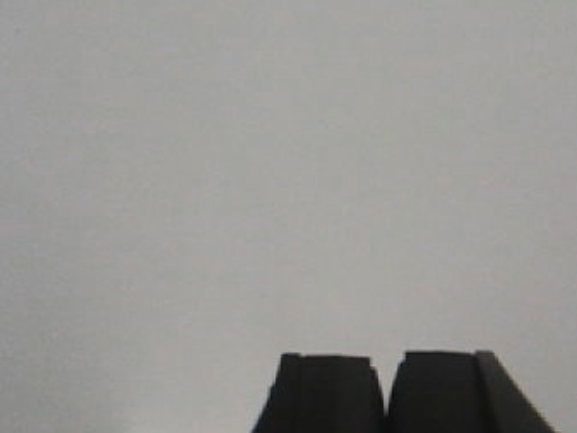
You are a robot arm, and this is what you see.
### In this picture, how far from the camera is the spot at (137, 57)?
About 0.769 meters.

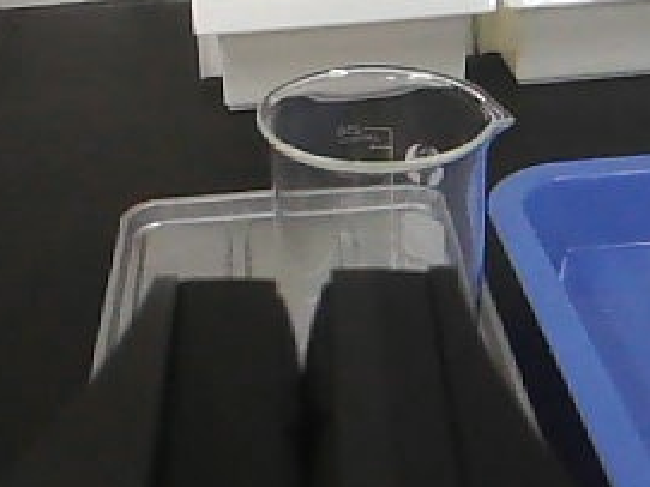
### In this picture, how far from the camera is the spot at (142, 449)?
About 0.087 meters.

